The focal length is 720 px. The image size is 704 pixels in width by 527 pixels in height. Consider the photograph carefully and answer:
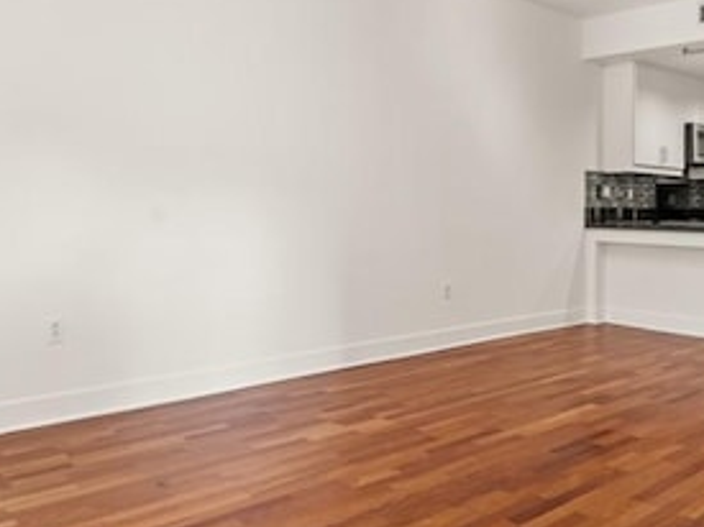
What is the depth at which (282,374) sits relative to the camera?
447cm

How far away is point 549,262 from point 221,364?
3.30 metres

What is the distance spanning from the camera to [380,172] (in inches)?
194

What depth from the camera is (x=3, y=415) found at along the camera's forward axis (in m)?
3.46

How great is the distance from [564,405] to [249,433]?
1.72 meters

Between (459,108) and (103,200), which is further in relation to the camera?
(459,108)

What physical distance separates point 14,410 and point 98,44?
1.83m

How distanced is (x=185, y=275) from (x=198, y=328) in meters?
0.32

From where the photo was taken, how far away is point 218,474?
298 cm

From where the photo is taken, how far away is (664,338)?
5.90m

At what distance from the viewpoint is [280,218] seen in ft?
14.4

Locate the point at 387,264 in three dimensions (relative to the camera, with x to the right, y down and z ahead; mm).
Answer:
(257, -9, 5027)

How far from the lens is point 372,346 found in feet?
16.3

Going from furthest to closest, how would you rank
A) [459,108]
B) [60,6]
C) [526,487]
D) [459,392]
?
[459,108] → [459,392] → [60,6] → [526,487]

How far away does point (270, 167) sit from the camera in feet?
14.2

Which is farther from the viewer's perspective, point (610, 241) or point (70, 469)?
point (610, 241)

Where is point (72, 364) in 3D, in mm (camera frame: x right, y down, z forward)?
(-1383, 487, 3658)

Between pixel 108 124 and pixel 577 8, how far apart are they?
432cm

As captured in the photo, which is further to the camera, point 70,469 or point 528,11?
point 528,11

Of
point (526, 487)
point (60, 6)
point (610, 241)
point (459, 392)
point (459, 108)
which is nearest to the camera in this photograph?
point (526, 487)

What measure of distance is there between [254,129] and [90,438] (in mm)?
1912

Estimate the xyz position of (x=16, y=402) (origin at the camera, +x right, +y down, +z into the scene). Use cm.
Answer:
(-158, 64, 349)

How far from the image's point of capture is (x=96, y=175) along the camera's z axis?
3650 millimetres
